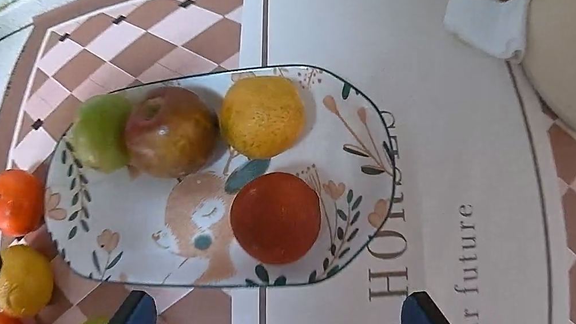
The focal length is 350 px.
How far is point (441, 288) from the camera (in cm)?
22.3
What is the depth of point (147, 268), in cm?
23.5
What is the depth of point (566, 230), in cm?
21.5
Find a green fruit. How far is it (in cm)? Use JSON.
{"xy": [96, 138], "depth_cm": 22.6}
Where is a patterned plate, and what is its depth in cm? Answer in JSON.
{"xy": [125, 225], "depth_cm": 25.7}
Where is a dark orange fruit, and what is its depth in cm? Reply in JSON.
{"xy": [274, 217], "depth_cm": 19.3}
